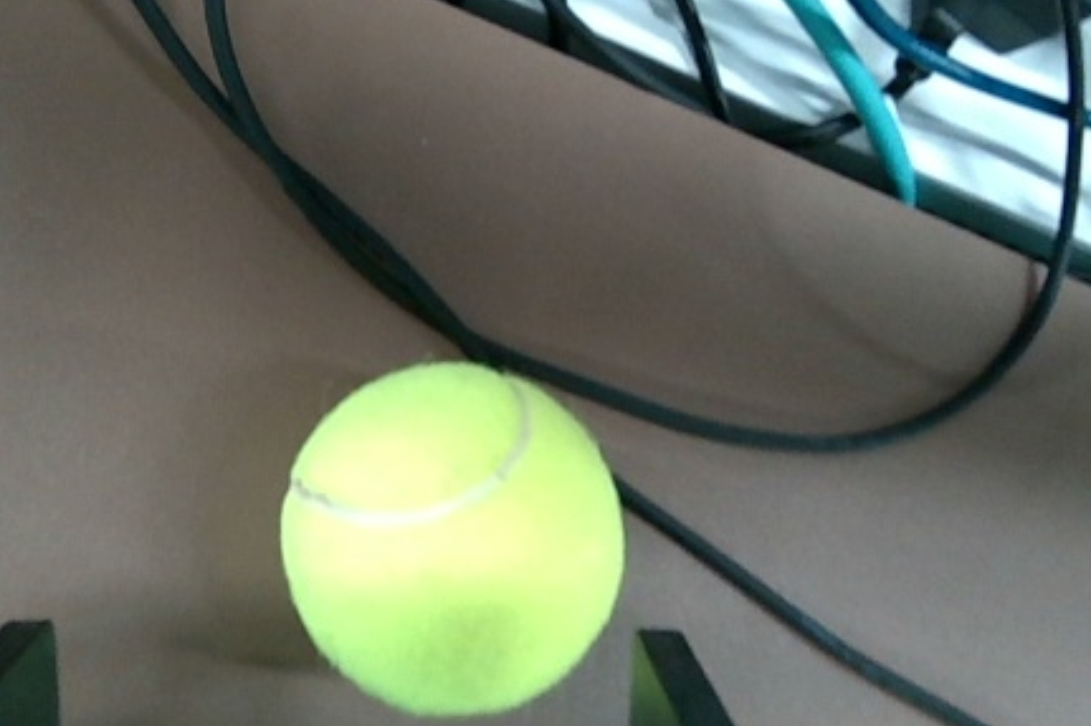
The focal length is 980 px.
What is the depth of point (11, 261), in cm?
21.1
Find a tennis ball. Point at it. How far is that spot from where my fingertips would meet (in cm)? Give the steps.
Where the fingertips would meet: pixel (352, 651), depth ≈ 16.4 cm
Tennis ball: pixel (451, 524), depth ≈ 15.9 cm
Ahead = object depth - fingertip depth = 15.9 - 16.4 = -0.5 cm
Right of the fingertips ≈ 1.7 cm
Down from the fingertips ≈ -2.3 cm
Distance = √(ahead² + right² + down²) = √((-0.5)² + 1.7² + (-2.3)²) = 2.9 cm
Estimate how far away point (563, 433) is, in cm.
17.3
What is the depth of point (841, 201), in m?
0.284
